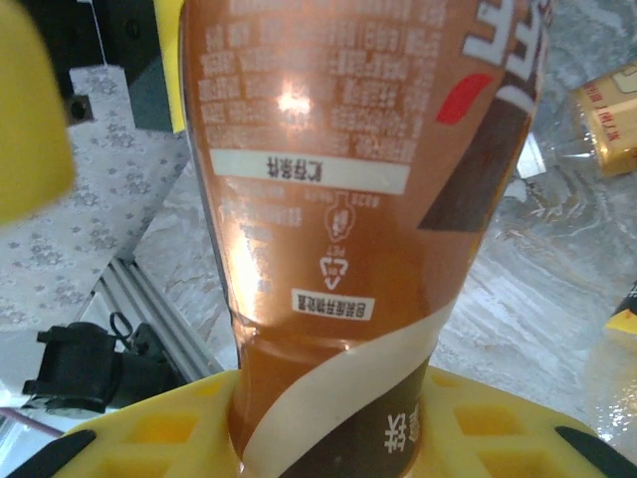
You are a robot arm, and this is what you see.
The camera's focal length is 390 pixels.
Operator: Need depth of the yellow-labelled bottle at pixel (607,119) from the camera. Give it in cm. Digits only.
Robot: 23.1
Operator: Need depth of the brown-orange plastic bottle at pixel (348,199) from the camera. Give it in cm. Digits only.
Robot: 5.1
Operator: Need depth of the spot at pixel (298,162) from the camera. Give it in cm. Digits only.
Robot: 5.0
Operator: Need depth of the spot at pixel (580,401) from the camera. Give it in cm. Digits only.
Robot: 23.8
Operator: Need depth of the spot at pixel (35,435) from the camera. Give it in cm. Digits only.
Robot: 55.0
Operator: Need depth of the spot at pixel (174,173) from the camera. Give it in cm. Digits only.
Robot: 72.5
